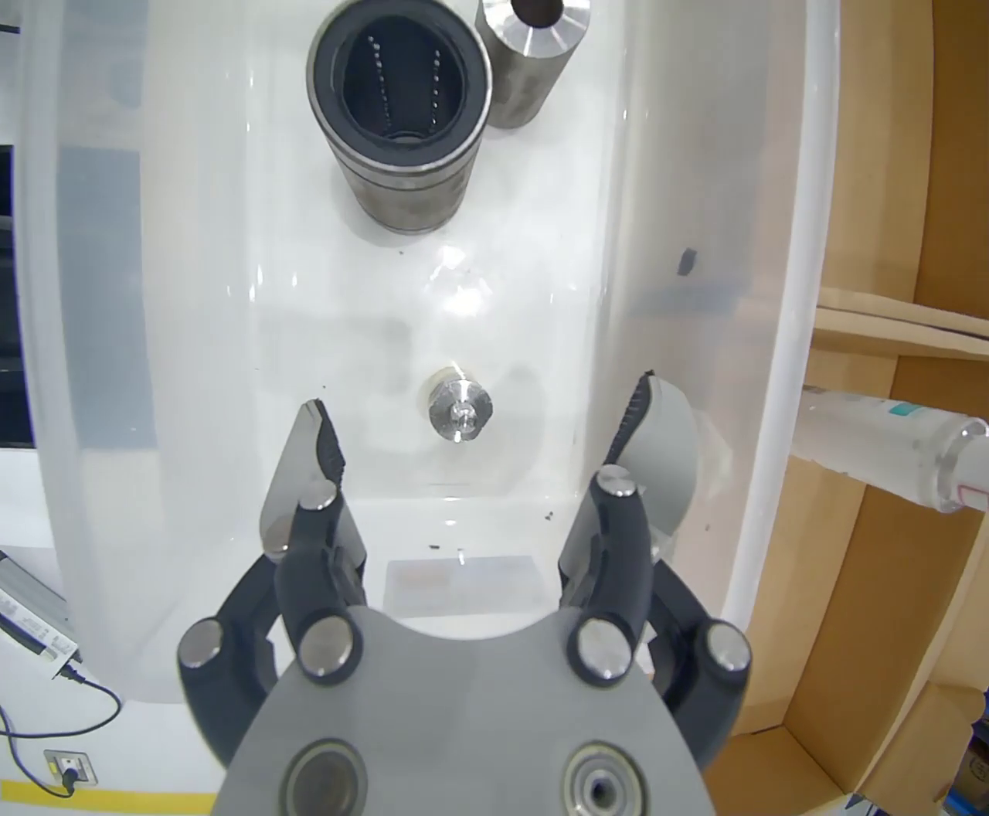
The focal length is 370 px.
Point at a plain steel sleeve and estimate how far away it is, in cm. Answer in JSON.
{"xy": [528, 62], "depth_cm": 12.0}
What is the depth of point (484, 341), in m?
0.183
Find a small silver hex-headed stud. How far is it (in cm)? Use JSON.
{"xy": [460, 409], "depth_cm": 14.0}
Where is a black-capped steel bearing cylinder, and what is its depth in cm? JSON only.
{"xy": [399, 117], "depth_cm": 14.4}
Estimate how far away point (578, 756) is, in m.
0.045
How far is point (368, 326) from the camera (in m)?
0.174
